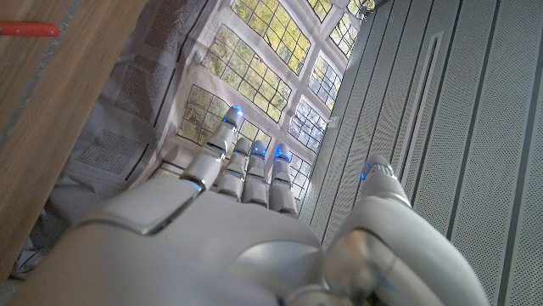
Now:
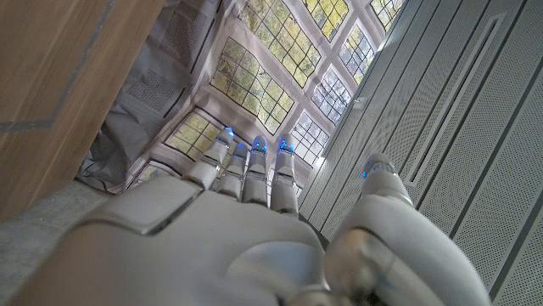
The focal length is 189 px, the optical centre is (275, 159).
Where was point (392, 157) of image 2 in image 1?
hidden
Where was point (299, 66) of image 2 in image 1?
[271, 102]
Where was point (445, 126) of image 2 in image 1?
[416, 135]
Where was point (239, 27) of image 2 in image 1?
[203, 73]
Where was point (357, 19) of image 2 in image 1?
[320, 51]
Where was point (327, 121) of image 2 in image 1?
[307, 150]
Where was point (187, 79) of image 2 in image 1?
[151, 134]
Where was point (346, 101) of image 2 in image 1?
[322, 128]
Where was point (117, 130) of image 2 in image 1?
[67, 206]
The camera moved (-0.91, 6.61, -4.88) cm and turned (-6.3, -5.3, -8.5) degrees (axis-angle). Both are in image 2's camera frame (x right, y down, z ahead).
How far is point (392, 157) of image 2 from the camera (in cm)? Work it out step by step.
In image 1: hidden, so can't triangulate
Depth by eye ≈ 143.4 cm
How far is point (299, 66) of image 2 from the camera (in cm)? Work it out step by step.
In image 1: (271, 102)
Lens distortion: small, but non-square pixels can throw off triangulation
Depth by eye ≈ 78.4 cm
